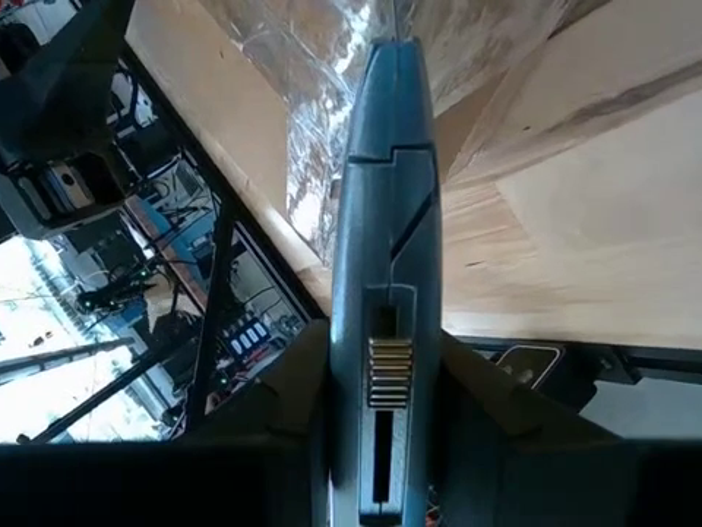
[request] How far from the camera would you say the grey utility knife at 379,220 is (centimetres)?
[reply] 7.5cm
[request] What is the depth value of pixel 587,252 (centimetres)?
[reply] 20.9cm
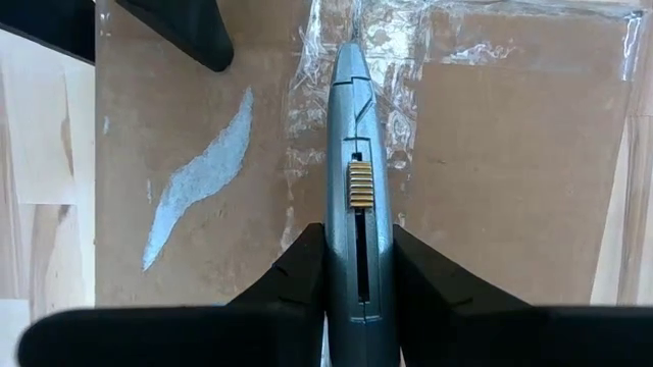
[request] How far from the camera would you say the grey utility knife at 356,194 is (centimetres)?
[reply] 8.3cm
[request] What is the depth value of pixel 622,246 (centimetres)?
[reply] 13.9cm
